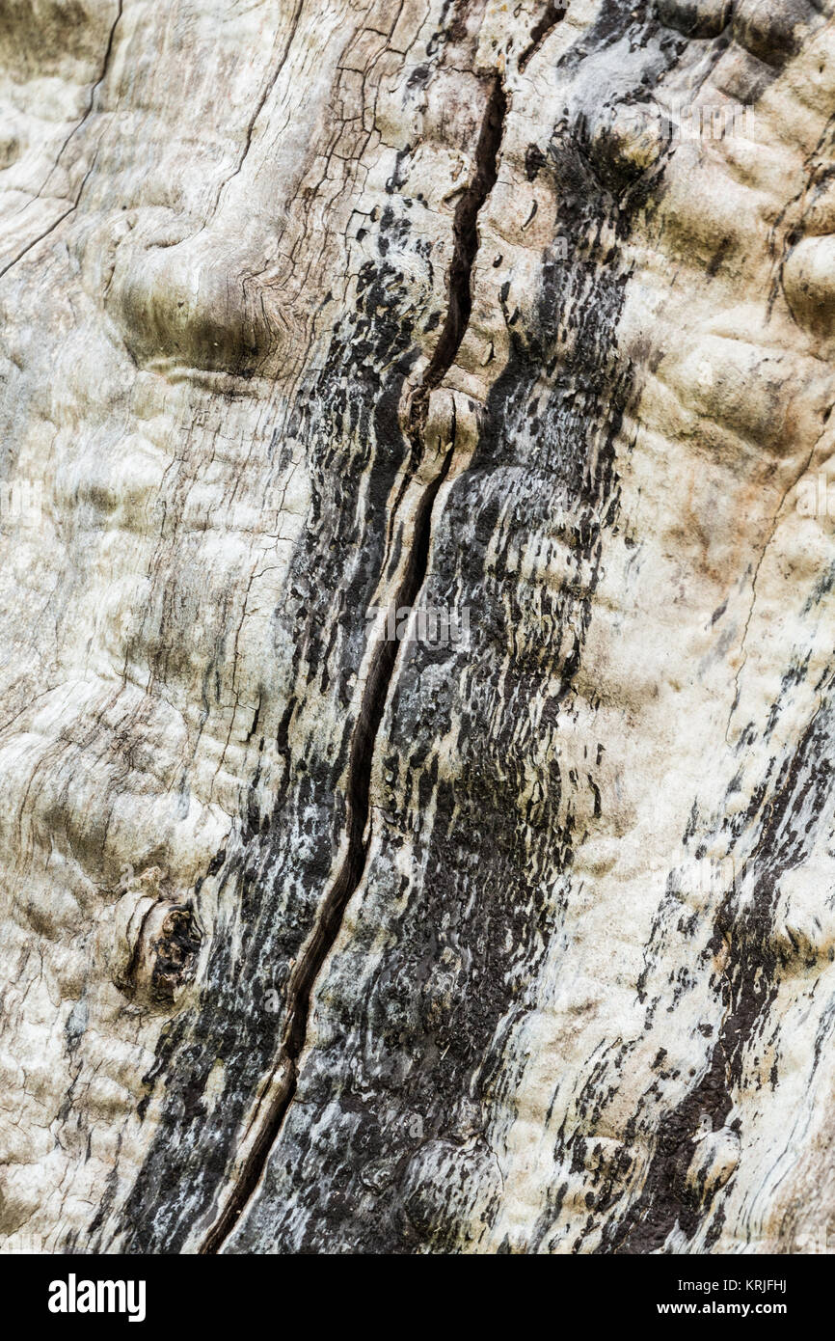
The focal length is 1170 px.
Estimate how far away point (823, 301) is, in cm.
37.1
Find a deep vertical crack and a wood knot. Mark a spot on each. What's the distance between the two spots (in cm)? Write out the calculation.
Deep vertical crack: at (377, 677), depth ≈ 39.3 cm
Wood knot: at (154, 944), depth ≈ 38.8 cm
Difference in the image plane ≈ 11.5 cm
Depth difference = 39.3 - 38.8 = 0.5 cm
Distance = √(difference in the image plane² + depth difference²) = √(11.5² + 0.5²) = 11.5 cm
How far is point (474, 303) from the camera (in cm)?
39.1
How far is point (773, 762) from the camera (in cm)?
38.8
